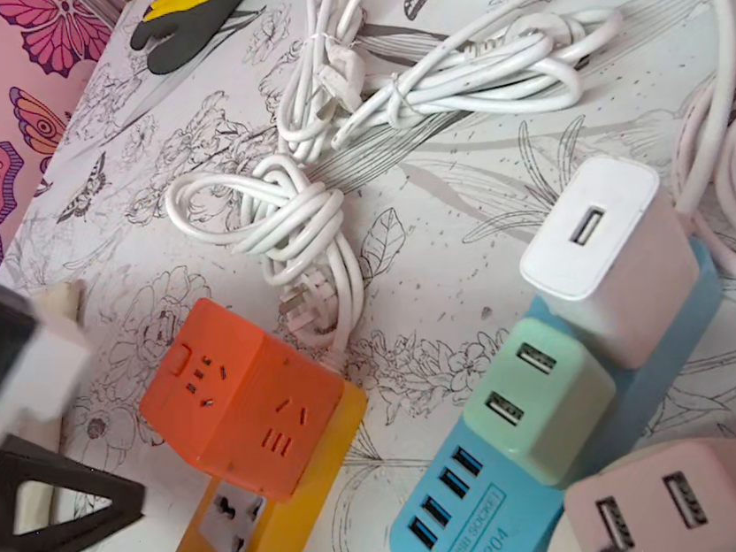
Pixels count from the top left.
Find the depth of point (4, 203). Approx. 0.74 m.
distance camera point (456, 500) Approx. 0.24 m.
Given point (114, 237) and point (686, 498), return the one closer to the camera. Point (686, 498).
